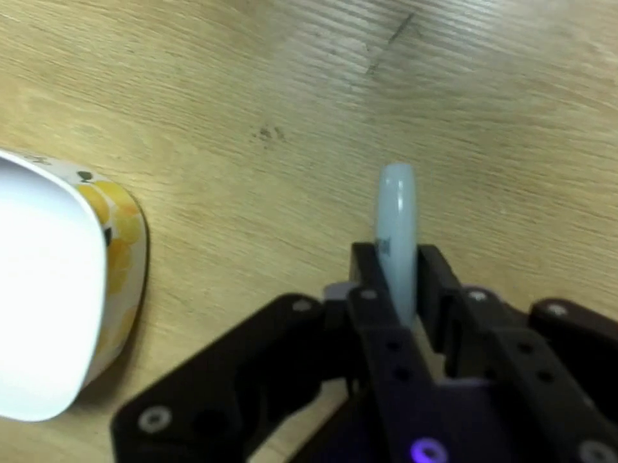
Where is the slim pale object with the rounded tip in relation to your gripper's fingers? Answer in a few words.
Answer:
Between the gripper's fingers
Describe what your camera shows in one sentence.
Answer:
A black gripper is around a slim, pale, rounded-tip object above a wood-grain surface, with a white-lined container decorated in yellow at the left.
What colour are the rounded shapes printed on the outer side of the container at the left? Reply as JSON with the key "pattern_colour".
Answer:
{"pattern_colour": "yellow"}
Distance from the spot at pixel x=329, y=400 to the container located at x=122, y=263 (cm)?
Answer:
17.2
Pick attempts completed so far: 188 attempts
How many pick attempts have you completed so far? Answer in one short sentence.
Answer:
I have completed 188 pick attempts so far.
